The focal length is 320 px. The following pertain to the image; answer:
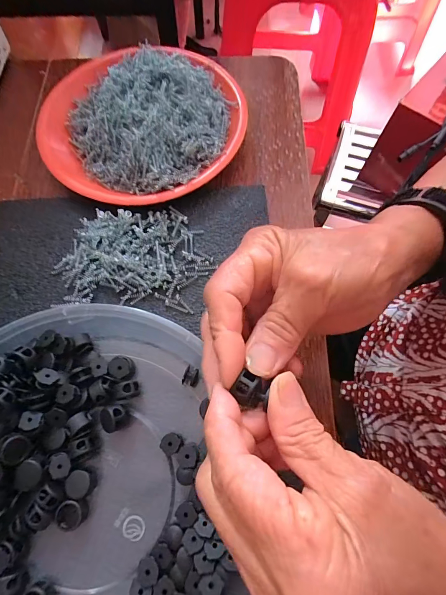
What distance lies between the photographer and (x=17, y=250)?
277 mm

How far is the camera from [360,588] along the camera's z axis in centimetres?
9.3

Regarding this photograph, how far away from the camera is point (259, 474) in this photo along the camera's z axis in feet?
0.38

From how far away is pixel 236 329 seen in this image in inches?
6.17

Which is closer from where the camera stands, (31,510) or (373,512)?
(373,512)

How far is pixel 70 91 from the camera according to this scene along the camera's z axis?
1.061ft

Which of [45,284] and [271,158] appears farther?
[271,158]

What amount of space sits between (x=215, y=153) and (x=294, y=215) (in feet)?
0.30

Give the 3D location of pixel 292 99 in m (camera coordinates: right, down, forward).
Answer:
(0.075, -0.215, 0.353)

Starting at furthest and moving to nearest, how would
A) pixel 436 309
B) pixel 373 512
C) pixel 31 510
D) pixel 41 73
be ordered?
pixel 41 73 → pixel 436 309 → pixel 31 510 → pixel 373 512

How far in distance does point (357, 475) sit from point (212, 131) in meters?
0.29

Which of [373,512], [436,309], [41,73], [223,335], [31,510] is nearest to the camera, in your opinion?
[373,512]

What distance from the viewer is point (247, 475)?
4.56 inches

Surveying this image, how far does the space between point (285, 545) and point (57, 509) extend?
0.17 metres

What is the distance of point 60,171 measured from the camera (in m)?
0.28

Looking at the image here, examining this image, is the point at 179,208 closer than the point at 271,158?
Yes

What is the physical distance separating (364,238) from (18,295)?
26.2 centimetres

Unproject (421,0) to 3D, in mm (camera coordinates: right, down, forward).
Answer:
(556, -831, 925)

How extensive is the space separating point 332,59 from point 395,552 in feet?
4.08

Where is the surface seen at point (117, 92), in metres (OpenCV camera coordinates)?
(-0.098, -0.190, 0.299)

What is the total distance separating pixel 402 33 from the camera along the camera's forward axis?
3.190 feet

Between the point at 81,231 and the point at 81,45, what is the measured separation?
1.25 m

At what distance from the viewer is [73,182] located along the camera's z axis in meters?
0.28
